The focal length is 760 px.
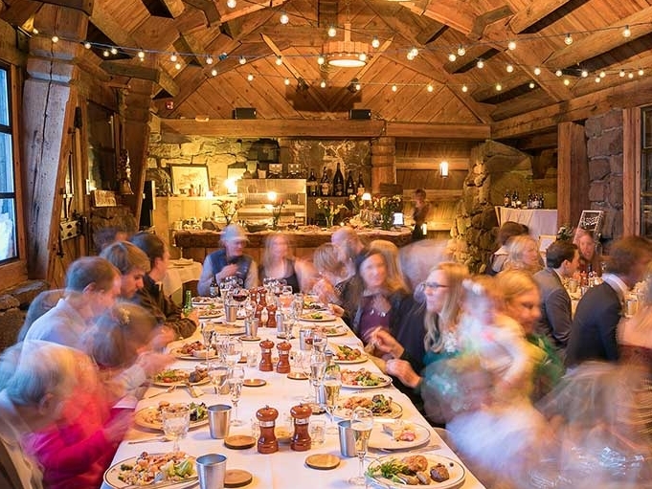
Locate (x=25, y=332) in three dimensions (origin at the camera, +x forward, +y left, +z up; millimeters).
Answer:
(3842, 1469, -432)

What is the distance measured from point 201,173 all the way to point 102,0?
618cm

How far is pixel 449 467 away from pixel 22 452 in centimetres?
129

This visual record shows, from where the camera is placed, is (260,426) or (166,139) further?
(166,139)

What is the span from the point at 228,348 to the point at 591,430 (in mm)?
1579

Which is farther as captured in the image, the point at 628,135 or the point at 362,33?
the point at 362,33

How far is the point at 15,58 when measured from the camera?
6141 mm

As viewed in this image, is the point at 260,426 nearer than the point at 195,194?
Yes

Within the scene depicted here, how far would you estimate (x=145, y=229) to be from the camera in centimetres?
1110

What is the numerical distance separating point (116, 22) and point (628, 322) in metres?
6.47

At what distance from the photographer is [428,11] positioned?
9443 mm

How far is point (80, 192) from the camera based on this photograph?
322 inches

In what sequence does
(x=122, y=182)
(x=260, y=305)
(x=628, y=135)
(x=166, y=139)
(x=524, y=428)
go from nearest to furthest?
(x=524, y=428)
(x=260, y=305)
(x=628, y=135)
(x=122, y=182)
(x=166, y=139)

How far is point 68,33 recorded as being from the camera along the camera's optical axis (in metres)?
6.06

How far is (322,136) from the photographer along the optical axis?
1353 cm

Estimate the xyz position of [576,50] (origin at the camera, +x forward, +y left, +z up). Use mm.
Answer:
(8593, -2913, 2261)

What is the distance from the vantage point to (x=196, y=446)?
268 centimetres

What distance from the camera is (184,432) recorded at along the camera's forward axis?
2.57m

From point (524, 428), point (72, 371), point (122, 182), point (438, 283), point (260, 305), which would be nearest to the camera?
point (72, 371)

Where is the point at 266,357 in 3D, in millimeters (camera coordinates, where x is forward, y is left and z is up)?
(3777, 291, -559)

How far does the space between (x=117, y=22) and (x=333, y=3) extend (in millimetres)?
4763

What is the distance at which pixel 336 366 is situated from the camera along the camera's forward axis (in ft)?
10.5

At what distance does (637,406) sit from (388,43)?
7775mm
